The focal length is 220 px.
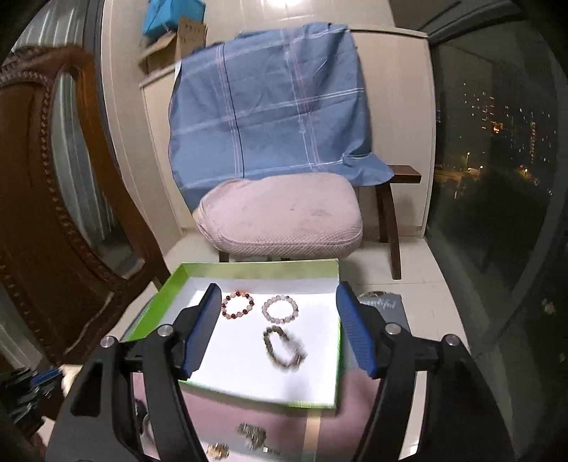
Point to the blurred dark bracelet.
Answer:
(284, 347)

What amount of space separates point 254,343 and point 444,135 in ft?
3.684

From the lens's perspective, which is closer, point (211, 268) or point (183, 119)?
point (211, 268)

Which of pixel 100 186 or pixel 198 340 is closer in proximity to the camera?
pixel 198 340

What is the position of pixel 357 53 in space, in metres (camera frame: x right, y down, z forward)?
(0.333, -0.765, 0.664)

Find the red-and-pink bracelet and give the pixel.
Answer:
(238, 304)

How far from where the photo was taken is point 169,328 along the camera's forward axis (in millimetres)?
72

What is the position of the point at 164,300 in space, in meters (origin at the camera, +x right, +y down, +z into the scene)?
(-0.190, 0.113, 0.312)

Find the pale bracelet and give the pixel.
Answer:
[280,309]

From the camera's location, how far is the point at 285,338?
284 mm

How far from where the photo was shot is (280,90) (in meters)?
0.811

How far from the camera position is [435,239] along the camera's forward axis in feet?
3.087

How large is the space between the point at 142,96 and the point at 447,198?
5.901ft

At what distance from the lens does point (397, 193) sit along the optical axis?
0.982m

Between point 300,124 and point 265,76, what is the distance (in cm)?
27.8

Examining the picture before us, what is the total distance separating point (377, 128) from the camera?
2.739 feet

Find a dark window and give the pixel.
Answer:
(497, 177)

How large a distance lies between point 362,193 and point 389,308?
839mm

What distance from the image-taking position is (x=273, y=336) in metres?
0.291

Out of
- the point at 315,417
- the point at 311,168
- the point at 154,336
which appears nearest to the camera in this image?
the point at 154,336

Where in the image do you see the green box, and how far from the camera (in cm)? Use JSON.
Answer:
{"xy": [153, 313], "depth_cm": 28.1}

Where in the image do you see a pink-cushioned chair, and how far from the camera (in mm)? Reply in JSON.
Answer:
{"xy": [280, 216], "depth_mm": 440}

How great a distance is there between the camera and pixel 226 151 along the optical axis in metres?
0.941
